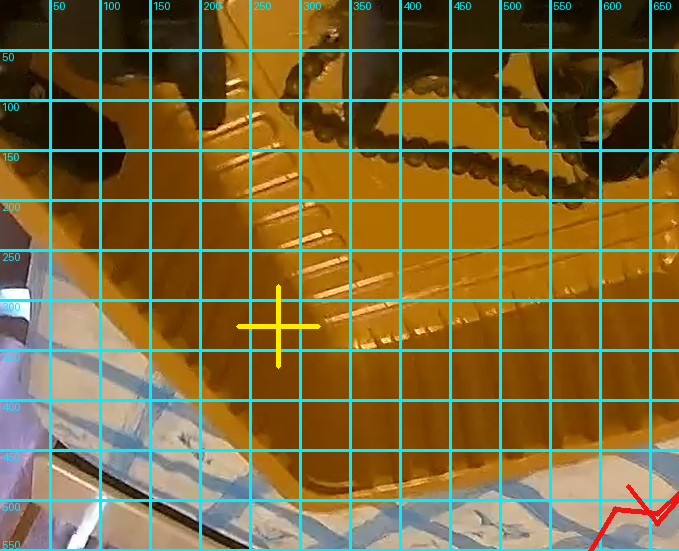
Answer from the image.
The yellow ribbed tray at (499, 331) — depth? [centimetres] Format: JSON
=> {"value_cm": 30.8}
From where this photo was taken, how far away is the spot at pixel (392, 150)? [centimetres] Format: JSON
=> {"value_cm": 25.0}
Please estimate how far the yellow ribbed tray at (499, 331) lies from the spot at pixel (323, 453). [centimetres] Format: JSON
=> {"value_cm": 8.9}
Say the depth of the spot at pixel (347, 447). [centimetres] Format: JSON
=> {"value_cm": 30.9}
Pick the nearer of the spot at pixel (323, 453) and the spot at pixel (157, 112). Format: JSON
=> {"value": "spot at pixel (157, 112)"}
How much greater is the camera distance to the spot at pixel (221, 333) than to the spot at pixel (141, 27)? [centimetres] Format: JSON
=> {"value_cm": 16.9}
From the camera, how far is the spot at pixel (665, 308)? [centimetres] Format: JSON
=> {"value_cm": 28.1}
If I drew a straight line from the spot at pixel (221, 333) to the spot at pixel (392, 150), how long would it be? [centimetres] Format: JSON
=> {"value_cm": 8.6}
